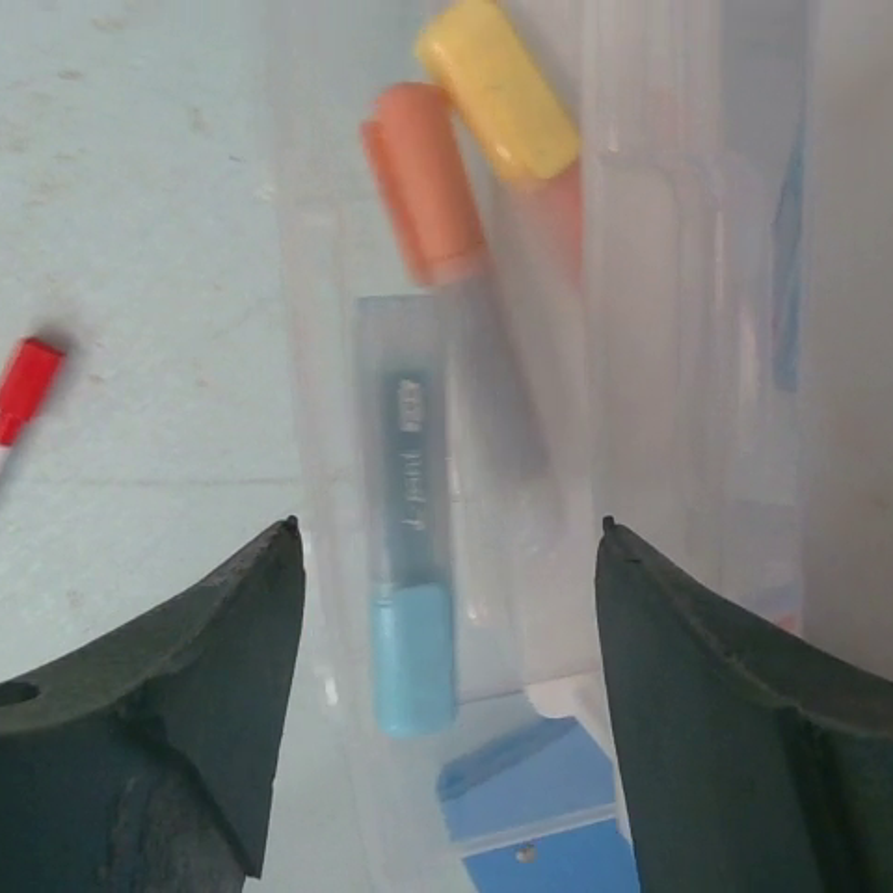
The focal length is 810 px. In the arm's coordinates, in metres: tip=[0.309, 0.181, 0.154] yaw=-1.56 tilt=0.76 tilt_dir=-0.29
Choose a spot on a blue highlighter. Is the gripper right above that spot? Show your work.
Blue highlighter: pixel (400, 361)
Going straight down, the gripper lands at: (391, 476)
Offset right in the picture ≈ 0.003 m
Offset up in the picture ≈ 0.029 m
Picture right, in the arm's axes = (cos(yaw), sin(yaw)) = (cos(-1.56), sin(-1.56)) = (0.011, -1.000)
Picture up, in the arm's axes = (-sin(yaw), cos(yaw)) = (1.000, 0.011)
Move = offset right × picture right + offset up × picture up = 0.003 × (0.011, -1.000) + 0.029 × (1.000, 0.011) = (0.029, -0.003) m
Goal = tip + move = (0.309, 0.181) + (0.029, -0.003) = (0.338, 0.178) m
Length of the move = √(0.029² + (-0.003)²) = 0.029 m
Lined up (within 0.02 m)? 0.029 ≥ 0.02, so no
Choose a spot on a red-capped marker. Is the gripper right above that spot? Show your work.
Red-capped marker: pixel (38, 358)
Going straight down, the gripper lands at: (391, 476)
Offset right in the picture ≈ -0.095 m
Offset up in the picture ≈ 0.026 m
Picture right, in the arm's axes = (cos(yaw), sin(yaw)) = (cos(-1.56), sin(-1.56)) = (0.011, -1.000)
Picture up, in the arm's axes = (-sin(yaw), cos(yaw)) = (1.000, 0.011)
Move = offset right × picture right + offset up × picture up = -0.095 × (0.011, -1.000) + 0.026 × (1.000, 0.011) = (0.025, 0.095) m
Goal = tip + move = (0.309, 0.181) + (0.025, 0.095) = (0.334, 0.276) m
Length of the move = √(0.025² + 0.095²) = 0.098 m
Lined up (within 0.02 m)? 0.098 ≥ 0.02, so no
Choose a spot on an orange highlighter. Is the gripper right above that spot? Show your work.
Orange highlighter: pixel (410, 144)
Going straight down, the gripper lands at: (391, 476)
Offset right in the picture ≈ 0.005 m
Offset up in the picture ≈ 0.079 m
Picture right, in the arm's axes = (cos(yaw), sin(yaw)) = (cos(-1.56), sin(-1.56)) = (0.011, -1.000)
Picture up, in the arm's axes = (-sin(yaw), cos(yaw)) = (1.000, 0.011)
Move = offset right × picture right + offset up × picture up = 0.005 × (0.011, -1.000) + 0.079 × (1.000, 0.011) = (0.079, -0.004) m
Goal = tip + move = (0.309, 0.181) + (0.079, -0.004) = (0.388, 0.177) m
Length of the move = √(0.079² + (-0.004)²) = 0.079 m
Lined up (within 0.02 m)? 0.079 ≥ 0.02, so no
